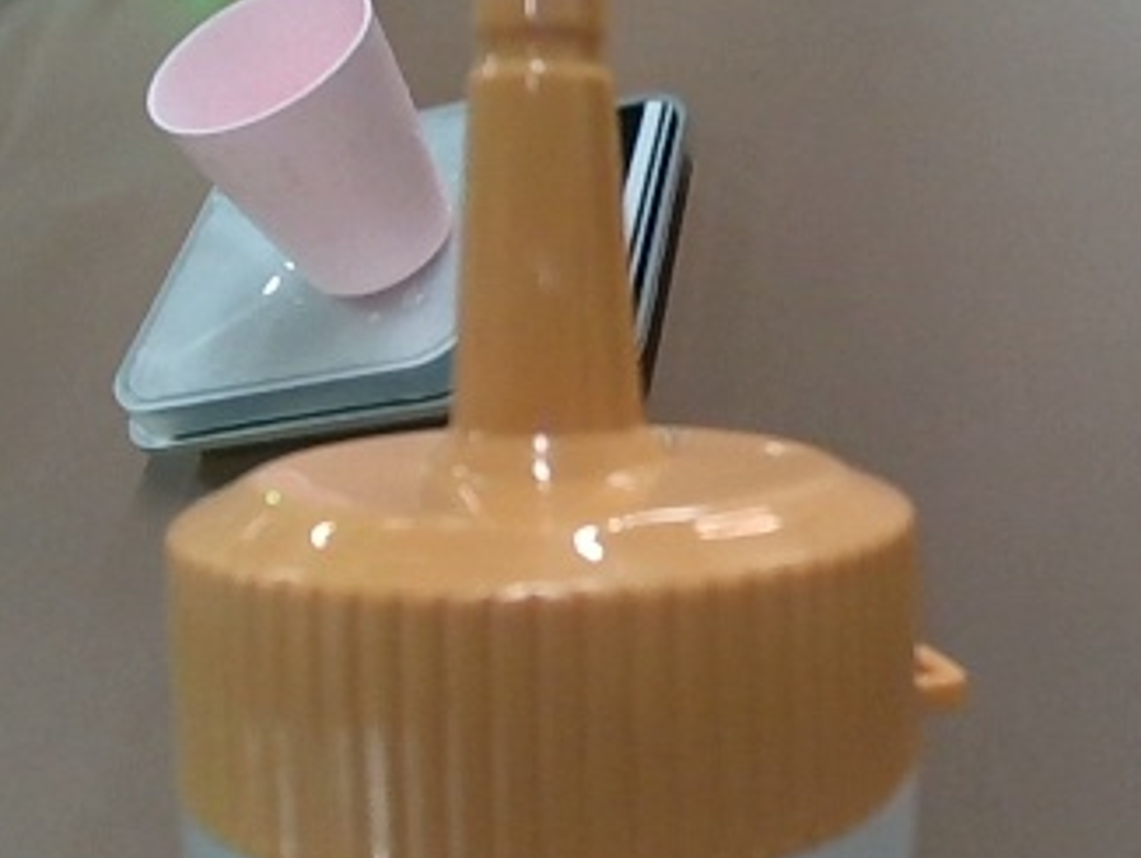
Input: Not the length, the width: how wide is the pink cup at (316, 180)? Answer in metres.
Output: Approximately 0.063 metres.
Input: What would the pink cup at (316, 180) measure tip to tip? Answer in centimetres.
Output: About 10.2 centimetres.
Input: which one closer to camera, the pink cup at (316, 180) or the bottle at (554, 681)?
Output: The bottle, by the look of it.
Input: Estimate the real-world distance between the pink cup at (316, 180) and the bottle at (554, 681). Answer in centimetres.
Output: I'd say 36.8 centimetres.
